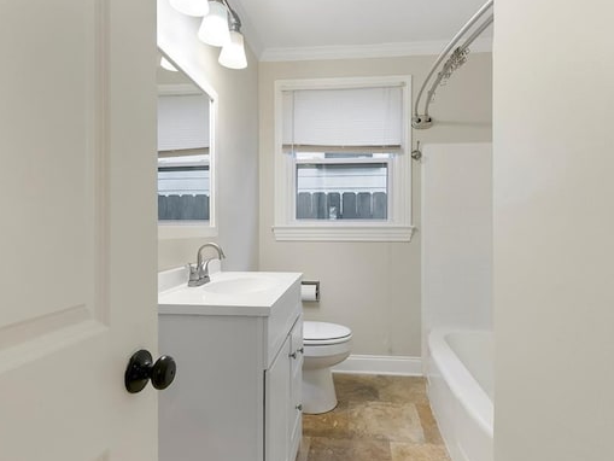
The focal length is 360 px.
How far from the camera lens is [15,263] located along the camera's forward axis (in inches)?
13.6

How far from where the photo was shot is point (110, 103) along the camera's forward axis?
47 cm

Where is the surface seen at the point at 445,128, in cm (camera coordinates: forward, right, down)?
(252, 98, -72)

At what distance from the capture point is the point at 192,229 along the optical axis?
1640 mm

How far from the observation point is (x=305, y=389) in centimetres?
206

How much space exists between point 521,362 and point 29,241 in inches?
35.6

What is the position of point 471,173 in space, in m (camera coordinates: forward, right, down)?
(2.50, 1.15, -0.40)

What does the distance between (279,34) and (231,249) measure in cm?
148

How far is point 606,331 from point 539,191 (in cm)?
30

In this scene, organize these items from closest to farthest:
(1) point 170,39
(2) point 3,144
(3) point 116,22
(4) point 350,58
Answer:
1. (2) point 3,144
2. (3) point 116,22
3. (1) point 170,39
4. (4) point 350,58

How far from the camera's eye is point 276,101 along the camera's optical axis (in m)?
2.66

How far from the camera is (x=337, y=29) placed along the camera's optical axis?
7.71 ft

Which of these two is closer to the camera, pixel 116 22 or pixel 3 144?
pixel 3 144

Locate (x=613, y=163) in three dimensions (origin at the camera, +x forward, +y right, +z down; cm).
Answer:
(52, 45, -10)

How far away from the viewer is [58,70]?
395mm

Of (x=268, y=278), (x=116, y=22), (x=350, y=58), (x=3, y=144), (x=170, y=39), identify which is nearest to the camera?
(x=3, y=144)

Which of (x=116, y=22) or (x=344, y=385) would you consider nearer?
(x=116, y=22)

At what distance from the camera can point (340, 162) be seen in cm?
265

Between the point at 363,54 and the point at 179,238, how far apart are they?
1920 mm

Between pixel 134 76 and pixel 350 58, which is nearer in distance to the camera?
pixel 134 76

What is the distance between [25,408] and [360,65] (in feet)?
8.89

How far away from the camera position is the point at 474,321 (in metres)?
2.49

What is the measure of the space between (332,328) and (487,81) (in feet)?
6.54
